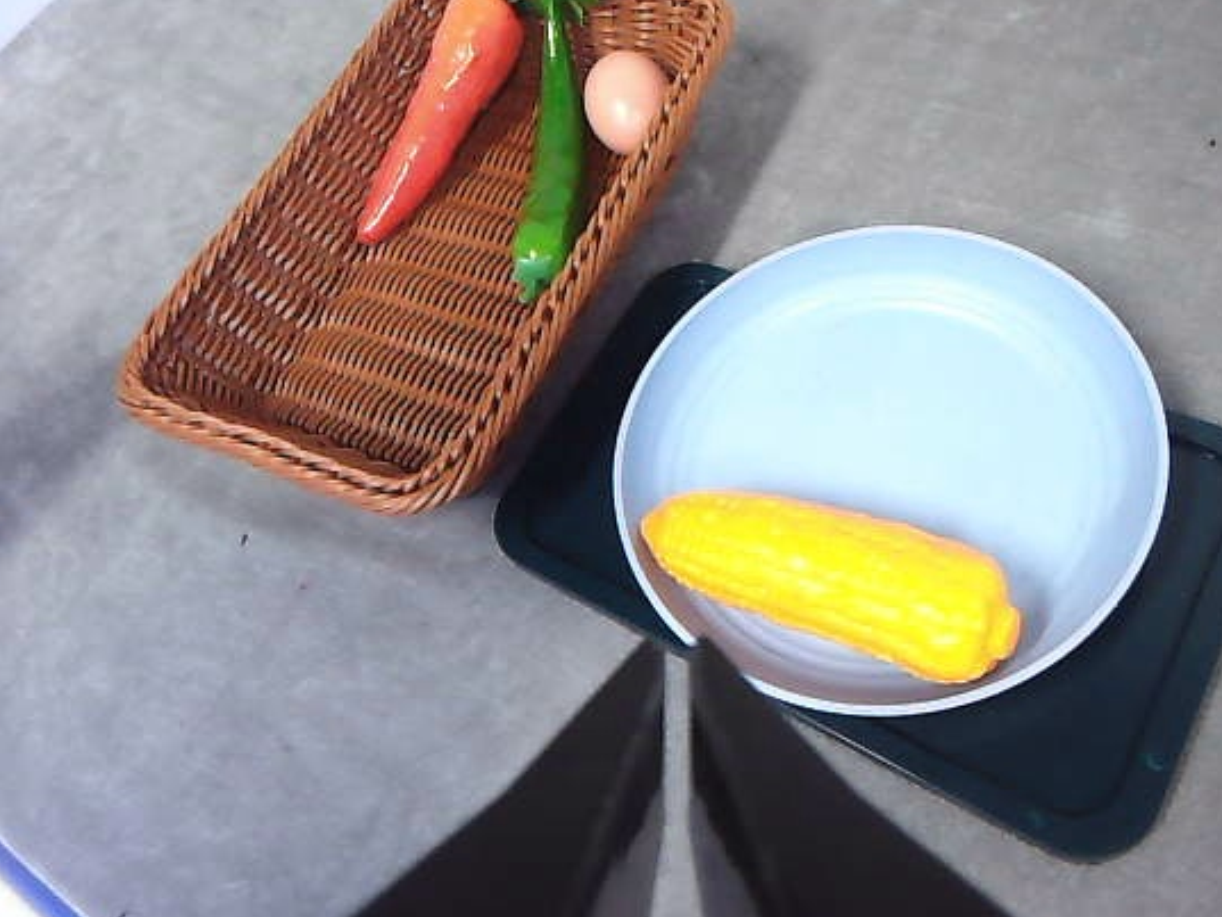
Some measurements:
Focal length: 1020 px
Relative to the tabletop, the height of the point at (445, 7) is fifty-eight millimetres.
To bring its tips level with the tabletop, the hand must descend two hundred fifty millimetres.
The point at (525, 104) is seventeen millimetres above the tabletop.
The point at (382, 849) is zero millimetres above the tabletop.
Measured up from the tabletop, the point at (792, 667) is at fifteen millimetres.
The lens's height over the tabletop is three hundred sixty-seven millimetres.
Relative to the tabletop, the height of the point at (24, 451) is zero millimetres.
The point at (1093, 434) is sixteen millimetres above the tabletop.
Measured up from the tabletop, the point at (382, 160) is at twenty-nine millimetres.
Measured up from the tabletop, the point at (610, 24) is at forty-seven millimetres.
